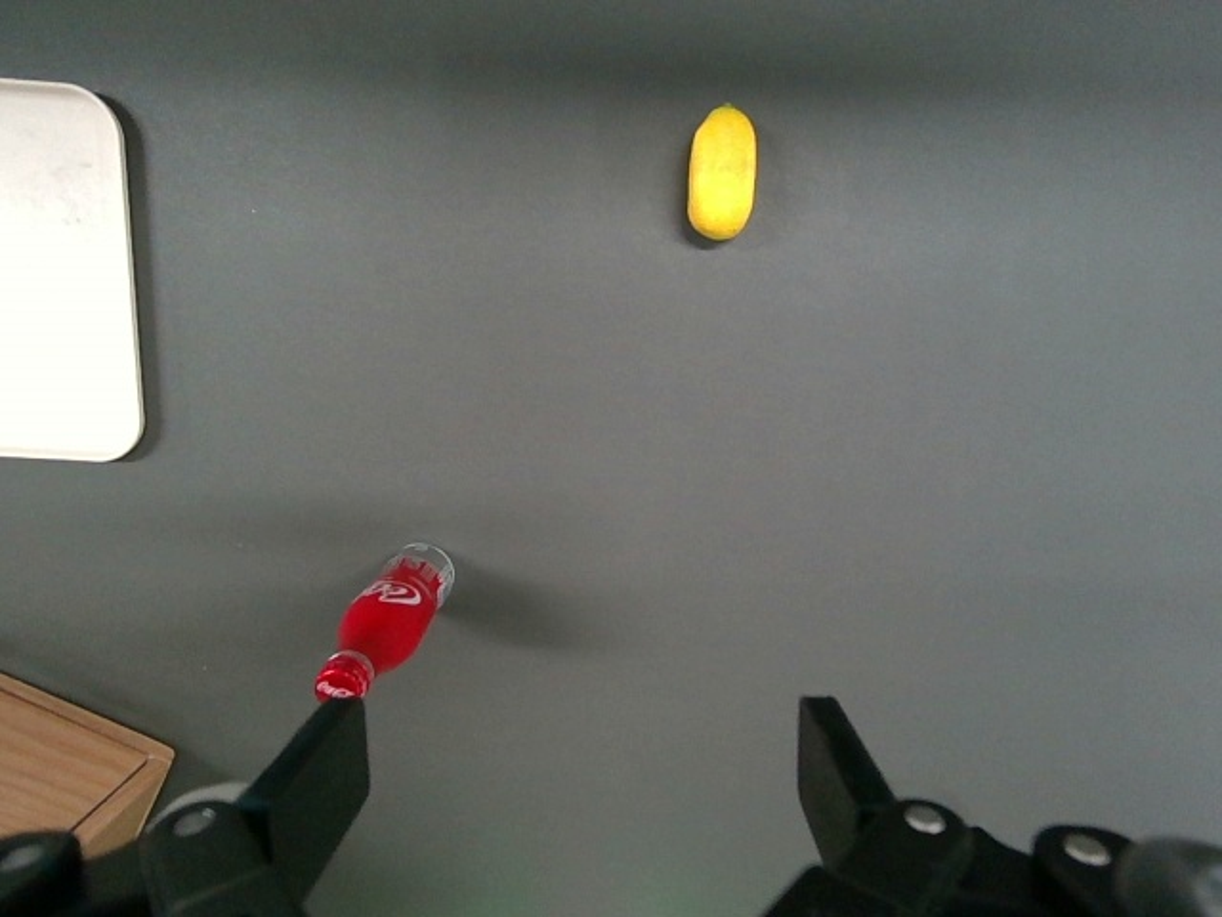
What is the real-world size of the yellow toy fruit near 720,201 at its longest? Approximately 8.9 cm.
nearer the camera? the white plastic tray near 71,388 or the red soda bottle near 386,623 The red soda bottle.
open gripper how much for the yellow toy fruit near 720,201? Approximately 4.3 cm.
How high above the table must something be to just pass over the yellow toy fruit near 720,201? Approximately 5.3 cm.
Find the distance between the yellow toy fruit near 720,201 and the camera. Approximately 49.6 cm.
